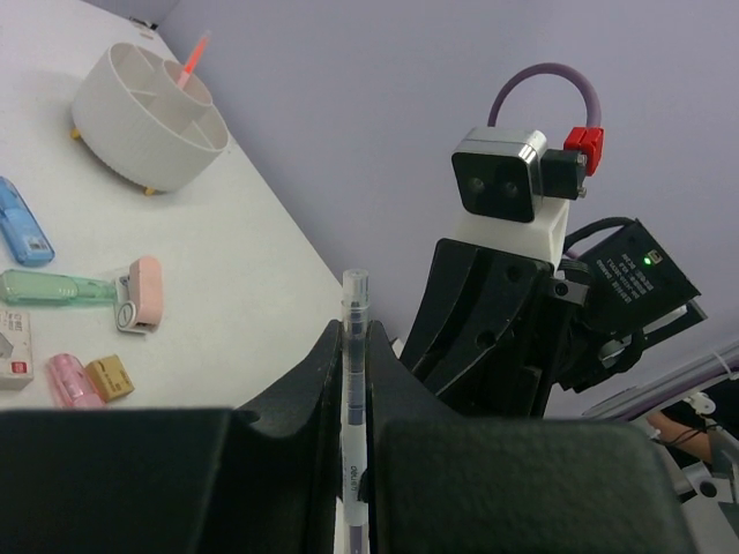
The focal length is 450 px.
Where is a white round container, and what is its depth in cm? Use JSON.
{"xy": [157, 132], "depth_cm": 44.7}
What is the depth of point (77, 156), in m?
0.462
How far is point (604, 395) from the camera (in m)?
0.761
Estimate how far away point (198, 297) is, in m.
0.485
